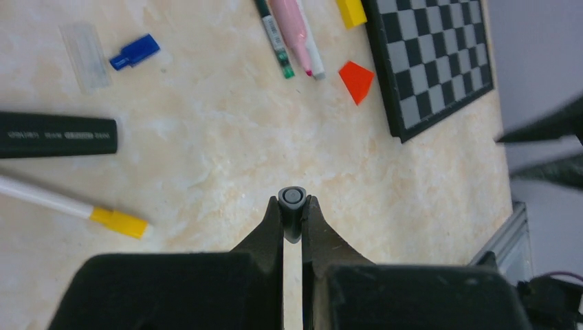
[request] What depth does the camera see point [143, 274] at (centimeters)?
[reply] 3.4 centimeters
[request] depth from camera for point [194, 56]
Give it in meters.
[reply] 0.240 meters
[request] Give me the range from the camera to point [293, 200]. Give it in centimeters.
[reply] 12.8 centimeters
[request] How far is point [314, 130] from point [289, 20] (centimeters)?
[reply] 10.9 centimeters
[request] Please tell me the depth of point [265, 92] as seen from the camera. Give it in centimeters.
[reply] 28.0 centimeters
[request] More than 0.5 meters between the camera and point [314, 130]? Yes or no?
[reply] no
